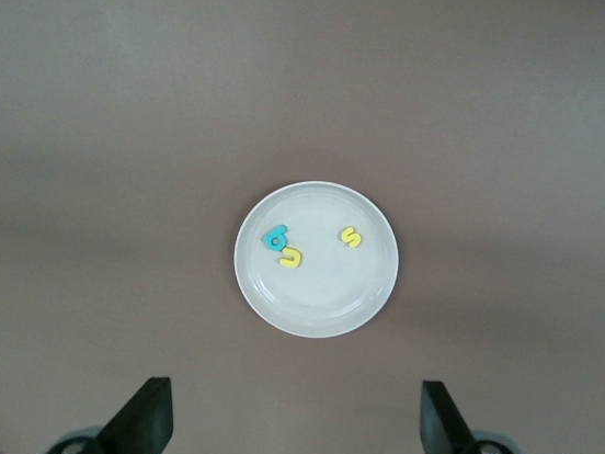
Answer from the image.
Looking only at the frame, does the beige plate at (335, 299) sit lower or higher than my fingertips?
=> higher
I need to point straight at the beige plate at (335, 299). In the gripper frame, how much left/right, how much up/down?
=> 1.0 inches right / 2.7 inches down
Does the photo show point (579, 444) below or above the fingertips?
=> below
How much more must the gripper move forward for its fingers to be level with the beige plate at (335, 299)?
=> 14.8 inches
